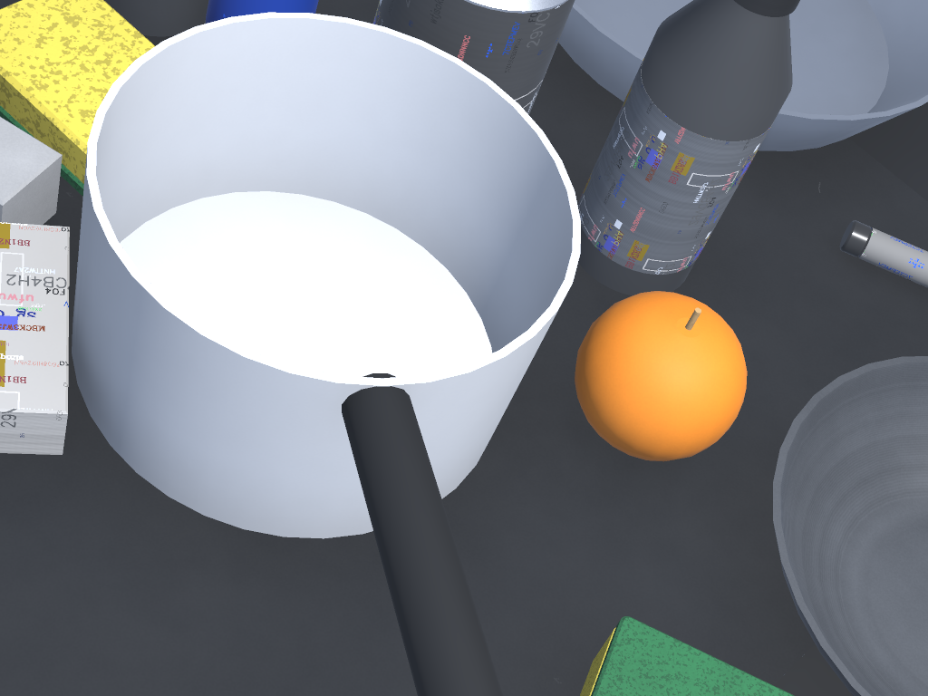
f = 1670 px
Q1. please estimate depth for the surface at (296,352)
A1. about 63.2 centimetres

Q2. Is the gap between the camera and the pot at (327,265) smaller than 35 centimetres? Write 1 for yes and 0 for no.
A2. 0

Q3. Compute the depth of the surface at (101,179) in camera coordinates.
A3. about 58.3 centimetres

Q4. Tell me the distance from the camera to the surface at (276,285).
A4. about 65.0 centimetres

Q5. Checking: how far is the pot at (327,265) from the surface at (296,352)?
A5. about 4.8 centimetres

Q6. How far is the surface at (401,56) from me, looking through this camera?
A6. about 62.5 centimetres

Q7. I'd like the distance from the camera to the surface at (614,279).
A7. about 69.7 centimetres

